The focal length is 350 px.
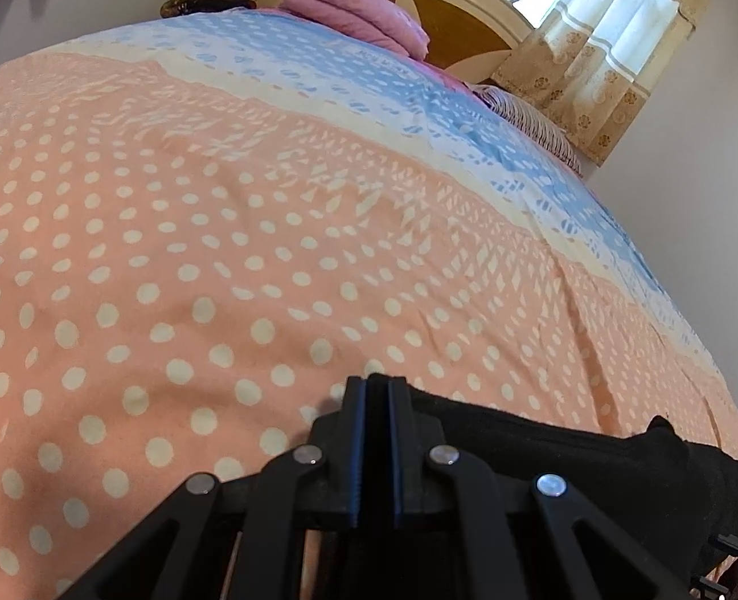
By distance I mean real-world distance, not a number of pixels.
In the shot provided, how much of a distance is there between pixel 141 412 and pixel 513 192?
0.502m

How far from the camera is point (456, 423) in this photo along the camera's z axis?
13.0cm

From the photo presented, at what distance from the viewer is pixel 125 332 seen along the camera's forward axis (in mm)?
104

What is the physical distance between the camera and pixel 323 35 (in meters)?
0.779

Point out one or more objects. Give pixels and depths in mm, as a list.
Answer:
- black clothing [586, 456]: 136 mm
- wooden headboard [443, 6]: 1188 mm
- folded pink blanket [364, 17]: 977 mm

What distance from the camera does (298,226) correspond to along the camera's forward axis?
18.9 cm

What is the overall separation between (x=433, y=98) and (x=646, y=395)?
0.731m

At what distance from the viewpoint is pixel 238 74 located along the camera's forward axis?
1.029 ft

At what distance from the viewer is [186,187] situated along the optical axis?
167 mm

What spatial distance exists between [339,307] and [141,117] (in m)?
0.206

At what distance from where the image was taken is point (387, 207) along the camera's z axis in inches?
9.84

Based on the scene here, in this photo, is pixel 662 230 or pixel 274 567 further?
pixel 662 230

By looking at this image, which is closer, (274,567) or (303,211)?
(274,567)

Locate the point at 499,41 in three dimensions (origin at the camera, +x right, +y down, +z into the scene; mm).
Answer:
(633, -1267, 1272)

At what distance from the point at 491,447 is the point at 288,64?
52.1 cm

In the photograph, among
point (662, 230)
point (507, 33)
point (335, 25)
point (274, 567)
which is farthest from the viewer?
point (662, 230)

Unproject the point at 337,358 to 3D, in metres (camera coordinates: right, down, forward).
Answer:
(-0.013, 0.024, 0.142)

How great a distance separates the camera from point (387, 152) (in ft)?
1.054
